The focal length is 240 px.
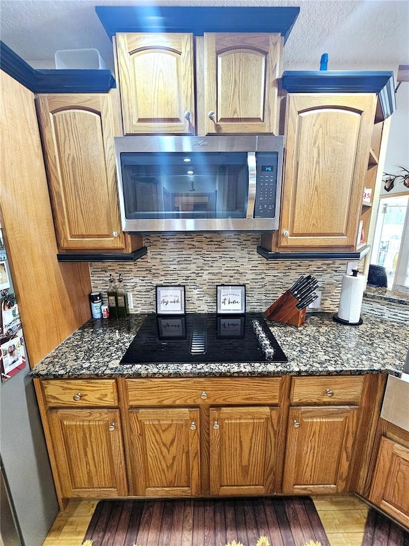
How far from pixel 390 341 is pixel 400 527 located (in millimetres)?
969

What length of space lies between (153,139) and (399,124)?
8.88 feet

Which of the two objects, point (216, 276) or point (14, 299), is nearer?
point (14, 299)

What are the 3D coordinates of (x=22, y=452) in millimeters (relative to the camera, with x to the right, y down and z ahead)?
(-807, 791, 1060)

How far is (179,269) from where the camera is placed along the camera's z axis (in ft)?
5.55

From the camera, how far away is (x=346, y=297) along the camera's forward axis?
150 centimetres

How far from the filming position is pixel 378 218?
12.0 ft

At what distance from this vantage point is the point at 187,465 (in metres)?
1.27

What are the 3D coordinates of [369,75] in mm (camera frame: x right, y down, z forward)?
(755, -900, 1096)

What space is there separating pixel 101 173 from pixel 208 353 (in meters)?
1.08

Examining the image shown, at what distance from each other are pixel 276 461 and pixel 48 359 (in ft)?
4.27

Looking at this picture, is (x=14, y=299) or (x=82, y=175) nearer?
(x=14, y=299)

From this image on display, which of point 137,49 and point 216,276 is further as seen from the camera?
point 216,276

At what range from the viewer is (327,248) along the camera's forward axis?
1.35m

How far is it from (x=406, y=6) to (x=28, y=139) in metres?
1.83

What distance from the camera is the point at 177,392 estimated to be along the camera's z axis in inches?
46.1

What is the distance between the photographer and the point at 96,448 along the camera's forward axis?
124cm

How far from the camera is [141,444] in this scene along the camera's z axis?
4.05 ft

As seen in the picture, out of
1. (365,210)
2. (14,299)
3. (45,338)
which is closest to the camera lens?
(14,299)

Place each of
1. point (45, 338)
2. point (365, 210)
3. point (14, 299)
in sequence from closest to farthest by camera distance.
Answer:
1. point (14, 299)
2. point (45, 338)
3. point (365, 210)

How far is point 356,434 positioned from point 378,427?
0.11 m

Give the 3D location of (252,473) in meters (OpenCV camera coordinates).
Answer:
(0.26, 1.08, 1.29)

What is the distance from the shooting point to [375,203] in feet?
5.01
